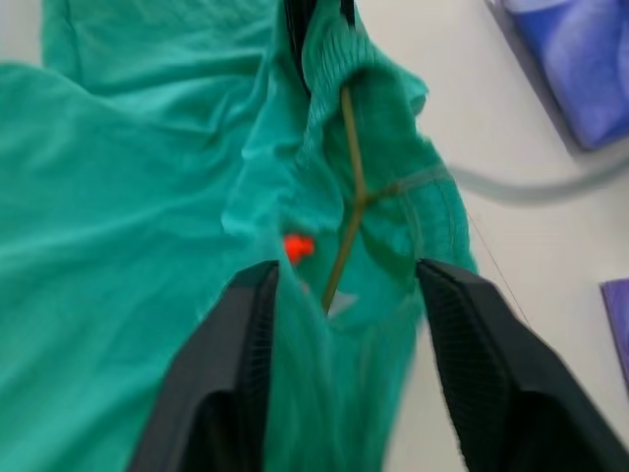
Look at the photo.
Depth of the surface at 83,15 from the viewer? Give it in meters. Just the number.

0.210

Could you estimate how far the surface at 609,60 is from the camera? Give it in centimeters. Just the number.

39.6

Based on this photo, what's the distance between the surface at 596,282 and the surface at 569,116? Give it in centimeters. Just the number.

19.1

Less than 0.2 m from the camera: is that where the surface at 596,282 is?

no

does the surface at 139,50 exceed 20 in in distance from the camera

no

